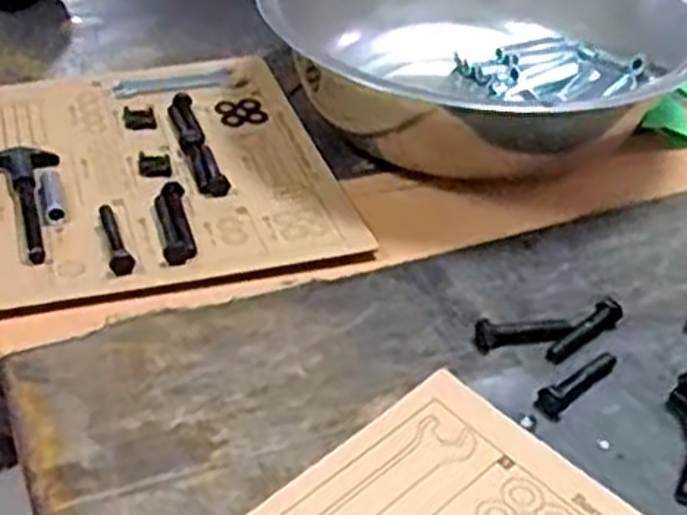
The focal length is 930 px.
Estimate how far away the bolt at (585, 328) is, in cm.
57.2
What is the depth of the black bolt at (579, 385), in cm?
54.0
